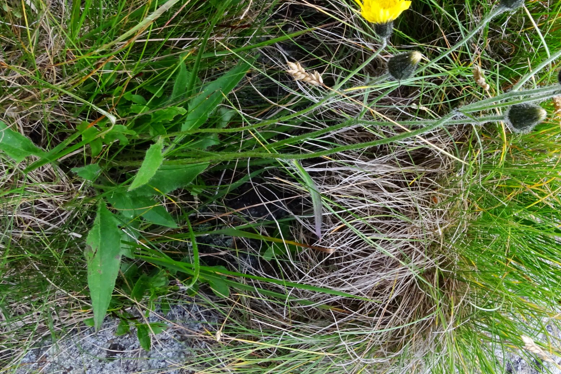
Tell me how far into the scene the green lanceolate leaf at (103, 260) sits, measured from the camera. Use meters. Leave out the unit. 0.25
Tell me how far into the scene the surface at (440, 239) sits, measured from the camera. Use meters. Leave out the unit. 0.33
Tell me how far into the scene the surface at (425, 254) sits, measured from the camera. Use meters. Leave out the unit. 0.33
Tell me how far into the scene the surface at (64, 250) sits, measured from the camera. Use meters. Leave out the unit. 0.29
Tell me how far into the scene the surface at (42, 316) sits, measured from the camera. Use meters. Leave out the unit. 0.31
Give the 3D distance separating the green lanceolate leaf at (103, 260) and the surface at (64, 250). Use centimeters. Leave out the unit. 4
